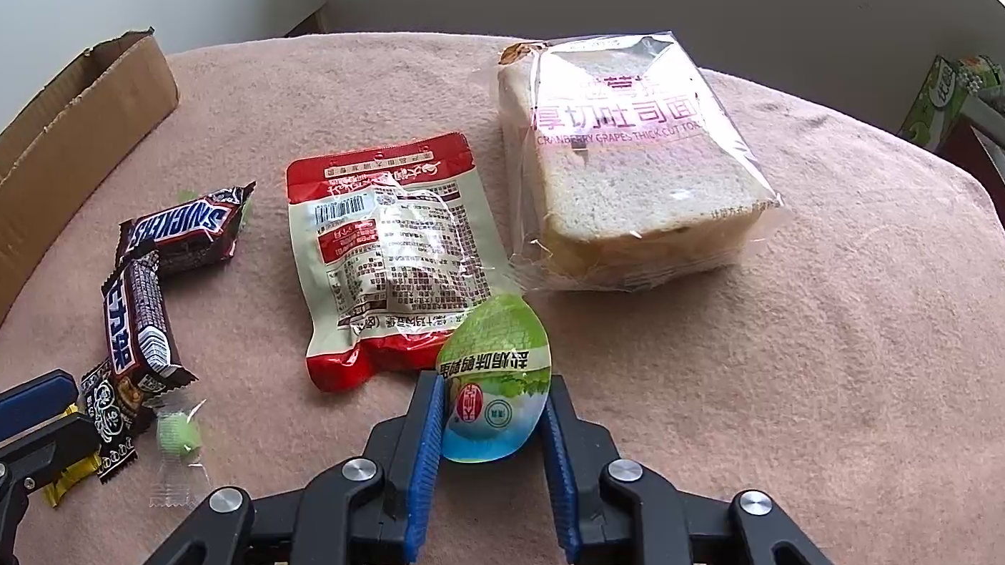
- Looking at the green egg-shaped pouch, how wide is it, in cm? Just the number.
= 2.8
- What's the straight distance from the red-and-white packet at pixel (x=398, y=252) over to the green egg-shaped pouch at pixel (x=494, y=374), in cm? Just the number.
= 5.9
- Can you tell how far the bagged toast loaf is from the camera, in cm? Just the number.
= 13.6
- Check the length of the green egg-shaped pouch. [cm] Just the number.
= 4.5
